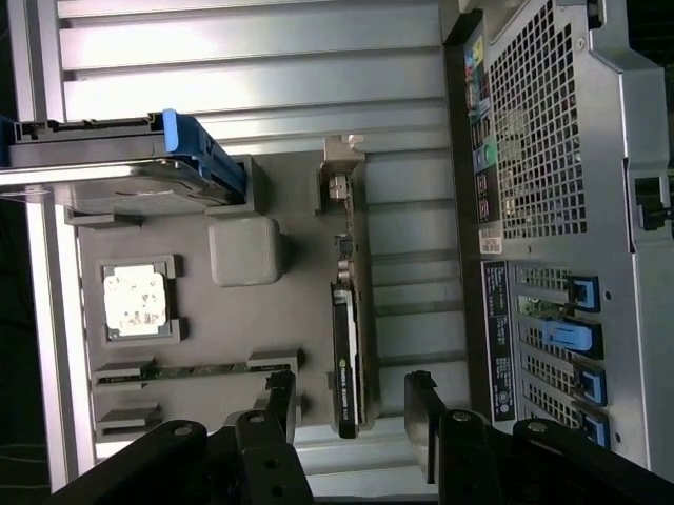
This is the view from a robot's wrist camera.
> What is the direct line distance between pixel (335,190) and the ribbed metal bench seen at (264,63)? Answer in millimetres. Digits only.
141
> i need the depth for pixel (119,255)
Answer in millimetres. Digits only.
310
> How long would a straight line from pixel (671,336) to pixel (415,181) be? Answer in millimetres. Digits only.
199
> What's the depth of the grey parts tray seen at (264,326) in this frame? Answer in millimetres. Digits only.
316
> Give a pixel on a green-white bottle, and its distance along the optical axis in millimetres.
Not visible
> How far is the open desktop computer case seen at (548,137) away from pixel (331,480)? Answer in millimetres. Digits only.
286
